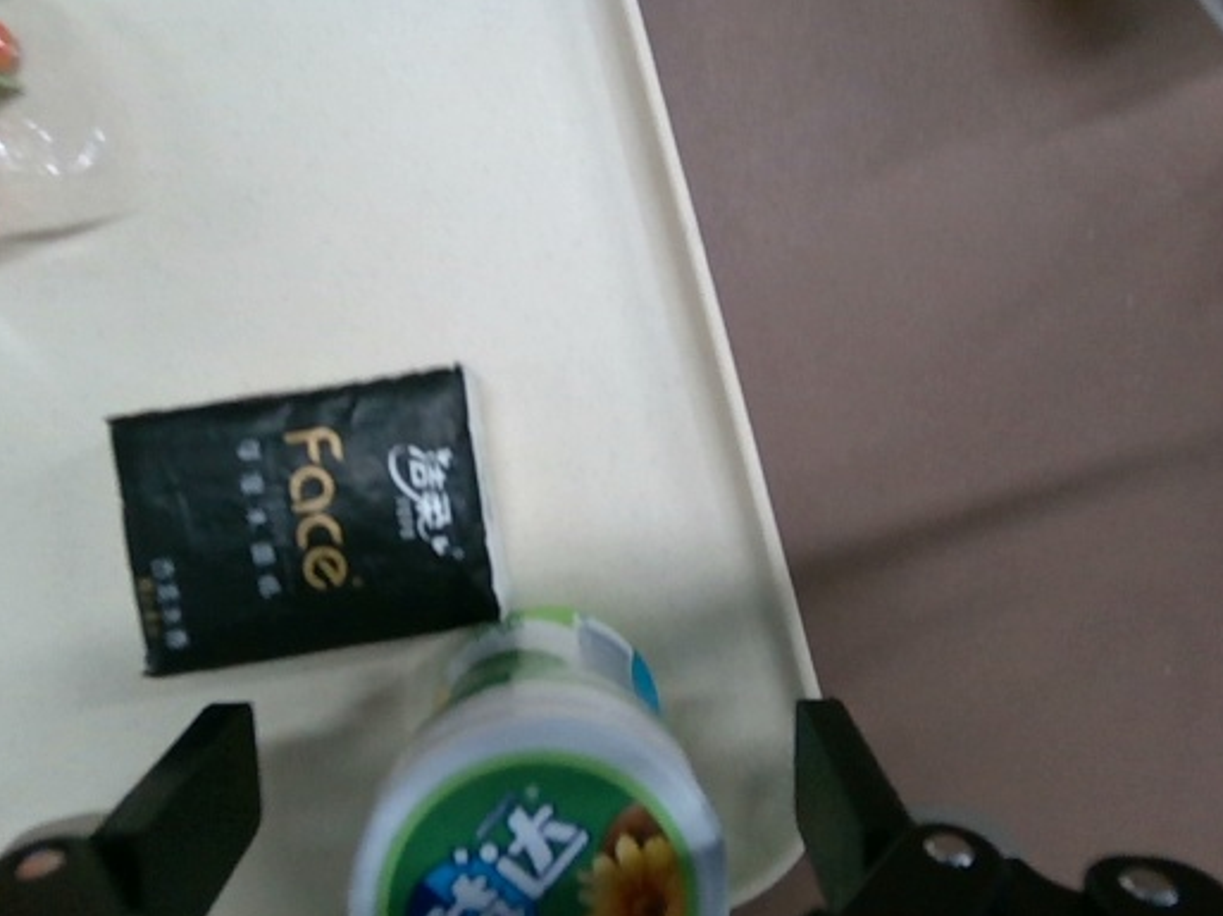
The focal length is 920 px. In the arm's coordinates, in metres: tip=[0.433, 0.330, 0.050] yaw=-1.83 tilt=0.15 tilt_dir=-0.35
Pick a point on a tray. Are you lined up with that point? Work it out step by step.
Tray: at (296, 153)
Spot straight below the gripper: (534, 710)
Offset right in the image ≈ -0.056 m
Offset up in the image ≈ 0.111 m
Image right, in the arm's axes = (cos(yaw), sin(yaw)) = (cos(-1.83), sin(-1.83)) = (-0.256, -0.967)
Image up, in the arm's axes = (-sin(yaw), cos(yaw)) = (0.967, -0.256)
Move = offset right × image right + offset up × image up = -0.056 × (-0.256, -0.967) + 0.111 × (0.967, -0.256) = (0.122, 0.026) m
New position = tip + move = (0.433, 0.330) + (0.122, 0.026) = (0.555, 0.356) m
Length of the move = √(0.122² + 0.026²) = 0.125 m
Lined up (within 0.02 m)? 0.125 ≥ 0.02, so no
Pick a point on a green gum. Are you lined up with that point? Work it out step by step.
Green gum: at (542, 840)
Spot straight below the gripper: (534, 710)
Offset right in the image ≈ 0.002 m
Offset up in the image ≈ -0.011 m
Image right, in the arm's axes = (cos(yaw), sin(yaw)) = (cos(-1.83), sin(-1.83)) = (-0.256, -0.967)
Image up, in the arm's axes = (-sin(yaw), cos(yaw)) = (0.967, -0.256)
Move = offset right × image right + offset up × image up = 0.002 × (-0.256, -0.967) + (-0.011) × (0.967, -0.256) = (-0.011, 0.001) m
New position = tip + move = (0.433, 0.330) + (-0.011, 0.001) = (0.422, 0.331) m
Length of the move = √((-0.011)² + 0.001²) = 0.011 m
Lined up (within 0.02 m)? 0.011 < 0.02, so yes
